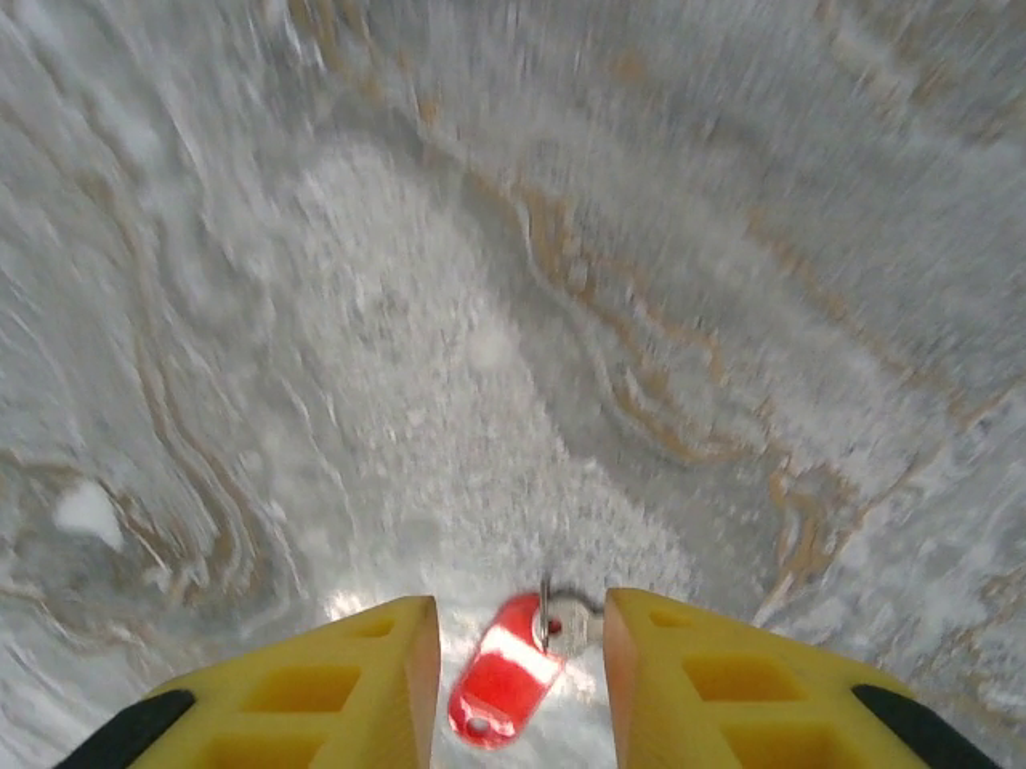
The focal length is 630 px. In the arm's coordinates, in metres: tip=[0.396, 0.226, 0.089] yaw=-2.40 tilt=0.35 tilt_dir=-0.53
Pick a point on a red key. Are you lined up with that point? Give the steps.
Red key: at (507, 680)
Where the gripper would land: (550, 491)
Offset right in the picture ~ -0.013 m
Offset up in the picture ~ -0.054 m
Picture right, in the arm's axes = (cos(yaw), sin(yaw)) = (cos(-2.40), sin(-2.40)) = (-0.737, -0.675)
Picture up, in the arm's axes = (-sin(yaw), cos(yaw)) = (0.675, -0.737)
Move = offset right * picture right + offset up * picture up = -0.013 * (-0.737, -0.675) + (-0.054) * (0.675, -0.737) = (-0.027, 0.049) m
New position = tip + move = (0.396, 0.226) + (-0.027, 0.049) = (0.369, 0.275) m
Distance to move = sqrt((-0.027)**2 + 0.049**2) = 0.056 m
Lined up (within 0.02 m)? 0.056 >= 0.02, so no
